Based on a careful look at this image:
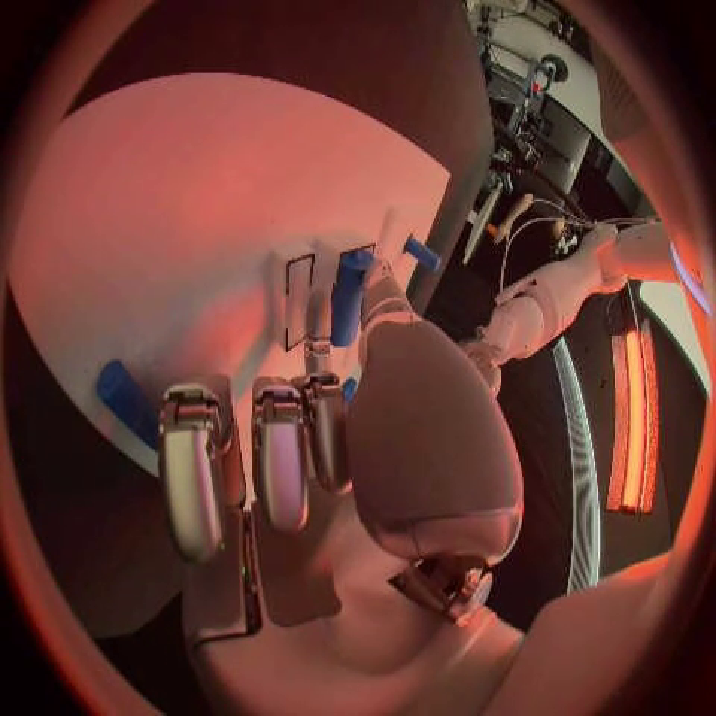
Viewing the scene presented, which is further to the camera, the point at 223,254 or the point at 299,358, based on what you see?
the point at 299,358

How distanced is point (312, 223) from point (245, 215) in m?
0.044

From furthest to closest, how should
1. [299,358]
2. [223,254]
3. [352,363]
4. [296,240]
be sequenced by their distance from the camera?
[352,363], [299,358], [296,240], [223,254]

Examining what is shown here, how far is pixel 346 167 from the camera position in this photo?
10.3 centimetres

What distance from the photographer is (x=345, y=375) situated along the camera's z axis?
1.040ft

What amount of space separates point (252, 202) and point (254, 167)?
13 mm

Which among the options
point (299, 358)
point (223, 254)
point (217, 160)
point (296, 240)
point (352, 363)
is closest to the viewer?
point (217, 160)

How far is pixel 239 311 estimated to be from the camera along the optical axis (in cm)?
10.0

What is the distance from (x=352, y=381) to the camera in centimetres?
35.4

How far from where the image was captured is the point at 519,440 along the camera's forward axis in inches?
40.98

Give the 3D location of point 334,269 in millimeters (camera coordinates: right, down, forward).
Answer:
(-11, -45, 121)

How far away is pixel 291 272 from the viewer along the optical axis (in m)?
0.100

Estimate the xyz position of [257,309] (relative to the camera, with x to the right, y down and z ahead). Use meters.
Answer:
(-0.057, -0.023, 0.110)

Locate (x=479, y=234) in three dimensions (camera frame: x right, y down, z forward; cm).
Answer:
(101.1, -78.8, 129.5)

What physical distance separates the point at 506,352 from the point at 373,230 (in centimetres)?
30.3

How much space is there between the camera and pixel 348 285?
4.97 inches

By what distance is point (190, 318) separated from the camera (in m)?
0.076

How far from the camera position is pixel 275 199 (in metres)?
0.082

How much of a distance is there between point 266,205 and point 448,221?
0.415 metres

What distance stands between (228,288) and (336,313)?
0.242ft

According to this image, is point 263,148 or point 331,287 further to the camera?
point 331,287

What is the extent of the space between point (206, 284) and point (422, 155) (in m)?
0.207

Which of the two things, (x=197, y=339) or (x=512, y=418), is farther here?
(x=512, y=418)
